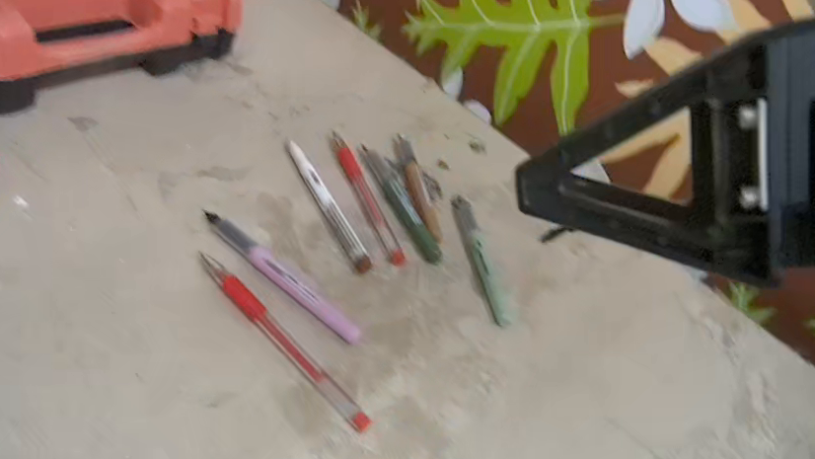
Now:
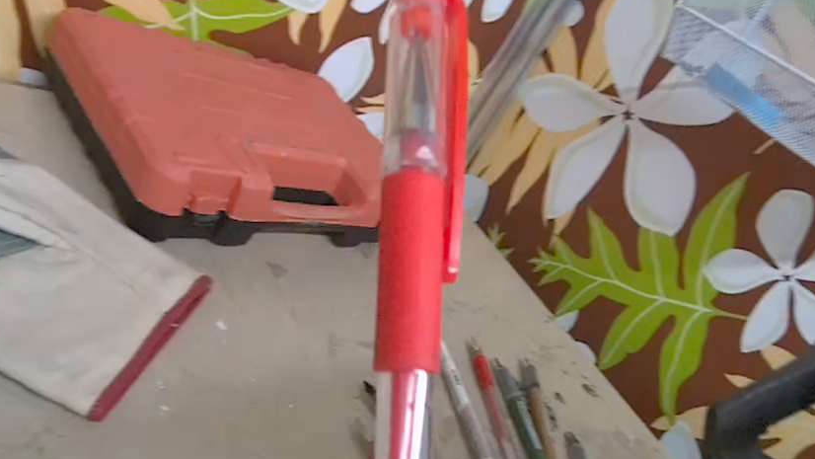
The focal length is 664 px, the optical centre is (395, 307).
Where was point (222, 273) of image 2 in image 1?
[10, 145]
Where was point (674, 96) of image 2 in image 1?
out of view
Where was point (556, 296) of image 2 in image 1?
[437, 61]
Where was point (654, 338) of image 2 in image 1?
[541, 71]
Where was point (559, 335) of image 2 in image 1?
[442, 101]
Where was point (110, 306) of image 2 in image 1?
out of view
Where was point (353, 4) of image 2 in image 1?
out of view
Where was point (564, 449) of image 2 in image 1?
[450, 215]
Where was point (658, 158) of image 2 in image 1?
out of view
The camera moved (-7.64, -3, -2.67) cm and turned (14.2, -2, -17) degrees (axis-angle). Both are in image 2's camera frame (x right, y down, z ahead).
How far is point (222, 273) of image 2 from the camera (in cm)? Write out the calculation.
In image 1: (10, 145)
Lens distortion: small, but non-square pixels can throw off triangulation
Estimated depth ≈ 44.7 cm
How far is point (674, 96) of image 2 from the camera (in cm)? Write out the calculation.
In image 1: out of view, so can't triangulate
Estimated depth ≈ 70.0 cm
